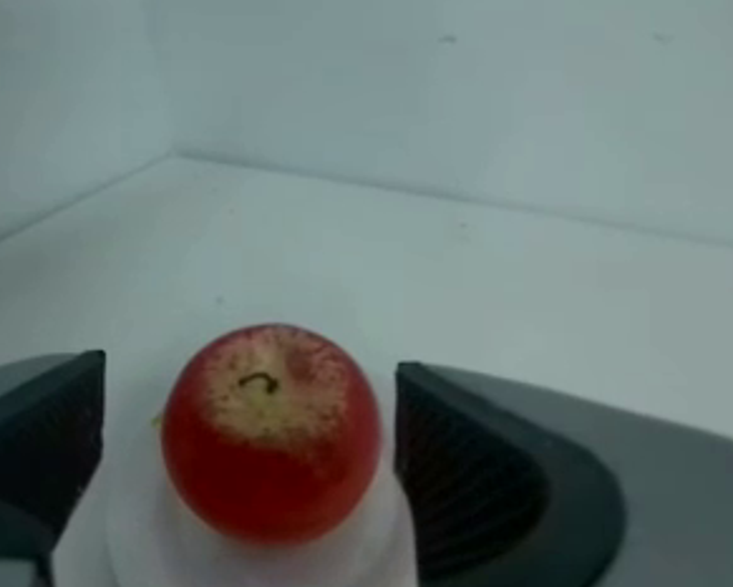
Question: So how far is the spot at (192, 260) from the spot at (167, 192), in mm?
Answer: 157 mm

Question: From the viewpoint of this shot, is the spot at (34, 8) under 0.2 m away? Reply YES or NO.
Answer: NO

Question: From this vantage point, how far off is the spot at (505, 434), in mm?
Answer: 65 mm

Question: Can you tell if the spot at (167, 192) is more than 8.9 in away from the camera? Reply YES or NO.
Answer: YES

